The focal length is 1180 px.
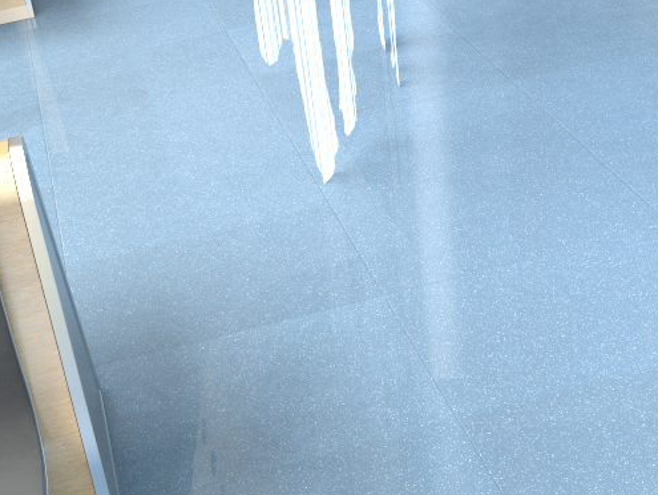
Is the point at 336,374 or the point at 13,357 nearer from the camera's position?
the point at 13,357

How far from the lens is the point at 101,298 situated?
2.96 metres

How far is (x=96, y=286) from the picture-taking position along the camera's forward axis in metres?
3.02

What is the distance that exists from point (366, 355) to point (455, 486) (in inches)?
18.3

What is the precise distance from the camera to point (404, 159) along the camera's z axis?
342 cm

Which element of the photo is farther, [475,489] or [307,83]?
[307,83]

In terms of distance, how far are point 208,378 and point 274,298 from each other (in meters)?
0.33

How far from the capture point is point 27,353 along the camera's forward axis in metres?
1.91

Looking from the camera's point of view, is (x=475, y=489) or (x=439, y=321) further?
(x=439, y=321)

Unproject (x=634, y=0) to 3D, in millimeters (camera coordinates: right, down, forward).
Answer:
(1064, -860, 4229)

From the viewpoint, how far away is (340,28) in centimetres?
331

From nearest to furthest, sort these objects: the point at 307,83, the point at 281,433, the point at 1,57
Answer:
the point at 281,433 < the point at 307,83 < the point at 1,57

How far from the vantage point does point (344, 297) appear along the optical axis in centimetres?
285

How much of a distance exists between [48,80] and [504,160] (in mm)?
1812

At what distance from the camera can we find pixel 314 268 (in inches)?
117

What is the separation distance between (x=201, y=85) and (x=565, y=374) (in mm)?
1986

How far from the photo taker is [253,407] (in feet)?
8.28

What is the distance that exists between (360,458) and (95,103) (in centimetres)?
211

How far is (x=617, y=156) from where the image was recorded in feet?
10.8

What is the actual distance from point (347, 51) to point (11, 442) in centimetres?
182

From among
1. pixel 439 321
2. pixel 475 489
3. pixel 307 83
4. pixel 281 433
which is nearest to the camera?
pixel 475 489

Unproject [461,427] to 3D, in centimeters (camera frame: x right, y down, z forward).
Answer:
(27, 36, 240)

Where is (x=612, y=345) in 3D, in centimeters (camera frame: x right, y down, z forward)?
(61, 21, 258)
